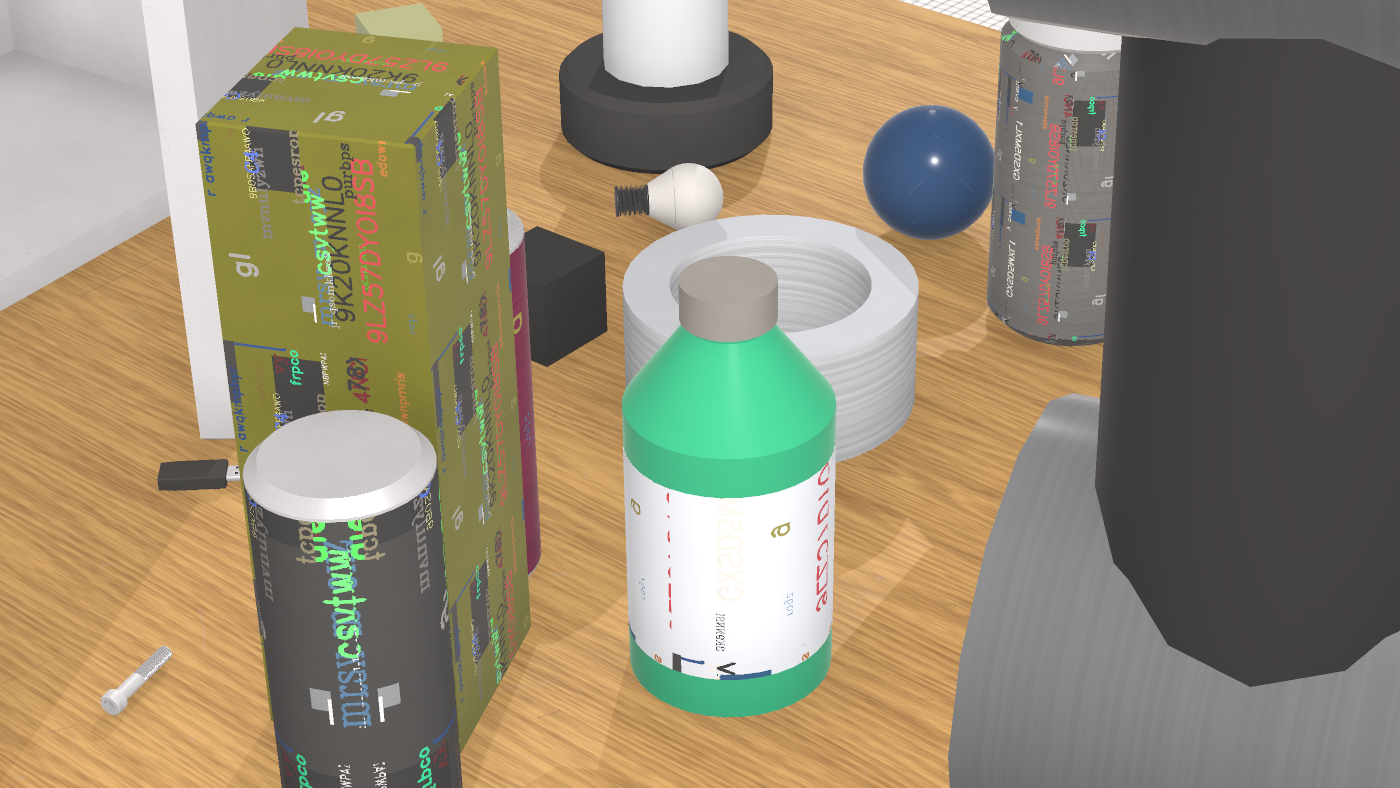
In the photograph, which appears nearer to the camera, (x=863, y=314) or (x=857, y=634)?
(x=857, y=634)

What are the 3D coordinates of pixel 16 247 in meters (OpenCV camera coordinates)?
(-0.285, -0.061, 1.061)

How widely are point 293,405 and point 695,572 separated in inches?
5.29

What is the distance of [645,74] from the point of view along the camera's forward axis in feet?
3.723

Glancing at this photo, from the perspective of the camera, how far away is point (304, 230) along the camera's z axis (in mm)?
710

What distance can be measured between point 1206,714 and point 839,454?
416 mm

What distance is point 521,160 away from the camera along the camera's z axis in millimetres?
1154

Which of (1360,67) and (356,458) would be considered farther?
(356,458)

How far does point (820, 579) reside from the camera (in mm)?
802

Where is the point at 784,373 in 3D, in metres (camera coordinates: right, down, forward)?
(0.026, -0.006, 0.768)

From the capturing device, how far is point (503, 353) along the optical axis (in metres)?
0.785

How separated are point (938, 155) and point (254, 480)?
1.433 feet

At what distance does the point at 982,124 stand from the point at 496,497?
0.459 metres

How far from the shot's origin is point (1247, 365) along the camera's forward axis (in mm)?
481

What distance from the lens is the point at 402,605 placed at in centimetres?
69.9

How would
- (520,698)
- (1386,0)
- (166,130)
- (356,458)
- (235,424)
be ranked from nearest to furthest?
(1386,0), (356,458), (235,424), (520,698), (166,130)

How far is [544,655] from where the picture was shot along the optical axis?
0.839 meters
